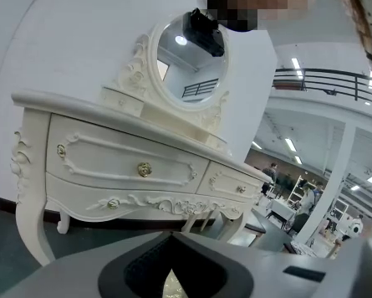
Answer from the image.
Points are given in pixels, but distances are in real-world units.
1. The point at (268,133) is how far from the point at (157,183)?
The point at (157,183) and the point at (268,133) sit about 559.6 centimeters from each other.
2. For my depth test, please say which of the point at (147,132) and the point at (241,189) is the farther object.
Between the point at (147,132) and the point at (241,189), the object deeper in the scene is the point at (241,189).
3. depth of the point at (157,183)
The point at (157,183) is at a depth of 29.6 centimeters.
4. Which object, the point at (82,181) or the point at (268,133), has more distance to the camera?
Of the point at (82,181) and the point at (268,133), the one with the larger depth is the point at (268,133).
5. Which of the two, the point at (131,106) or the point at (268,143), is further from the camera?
Between the point at (131,106) and the point at (268,143), the object deeper in the scene is the point at (268,143).
